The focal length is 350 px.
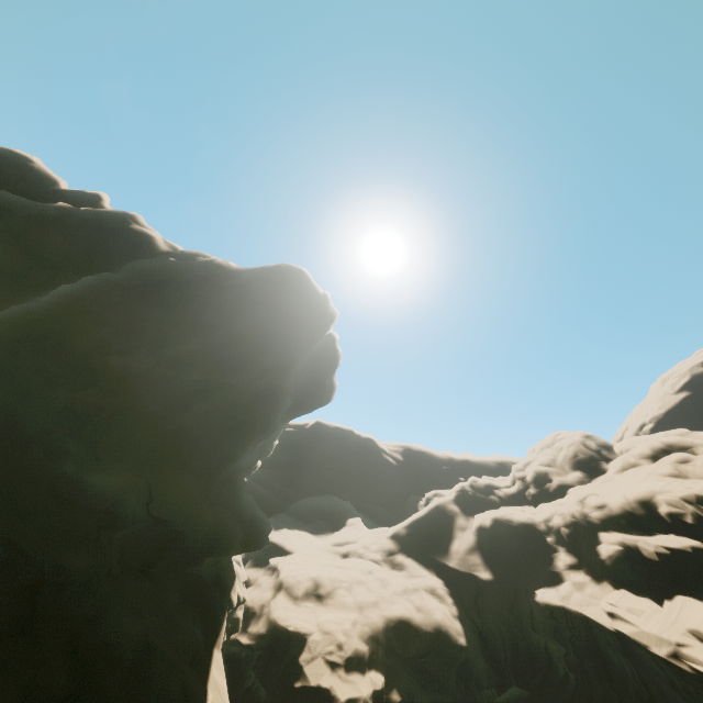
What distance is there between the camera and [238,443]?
17.9m

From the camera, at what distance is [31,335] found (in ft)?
46.3

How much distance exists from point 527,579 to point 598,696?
660 centimetres

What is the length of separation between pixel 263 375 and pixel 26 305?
10.5 meters

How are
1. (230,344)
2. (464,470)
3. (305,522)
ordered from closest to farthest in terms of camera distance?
(230,344), (305,522), (464,470)

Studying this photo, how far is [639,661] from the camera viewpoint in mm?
17141

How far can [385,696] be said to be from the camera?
19.4 m

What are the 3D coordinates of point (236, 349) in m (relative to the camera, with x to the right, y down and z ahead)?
(-6.01, -0.09, 18.39)

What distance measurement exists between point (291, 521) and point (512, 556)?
21.6 meters

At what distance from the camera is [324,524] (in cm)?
3822

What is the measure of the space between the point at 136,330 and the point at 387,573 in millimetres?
25988

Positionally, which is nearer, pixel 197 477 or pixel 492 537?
pixel 197 477

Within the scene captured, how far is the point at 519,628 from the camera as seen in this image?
2467 cm

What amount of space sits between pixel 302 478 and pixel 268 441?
2321 centimetres

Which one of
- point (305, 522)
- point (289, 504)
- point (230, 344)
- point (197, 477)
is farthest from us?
point (289, 504)

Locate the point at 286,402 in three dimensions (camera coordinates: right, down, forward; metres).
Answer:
(-3.86, 3.02, 20.75)

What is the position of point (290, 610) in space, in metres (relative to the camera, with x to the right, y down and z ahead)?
(-3.80, 16.14, 21.94)

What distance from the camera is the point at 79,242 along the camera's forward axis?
21.7 metres

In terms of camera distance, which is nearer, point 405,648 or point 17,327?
point 17,327

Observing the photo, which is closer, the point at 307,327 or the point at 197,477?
the point at 197,477

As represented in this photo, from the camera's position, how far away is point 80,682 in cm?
896

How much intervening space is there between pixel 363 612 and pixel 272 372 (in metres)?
17.3

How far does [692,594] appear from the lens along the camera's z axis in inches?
671
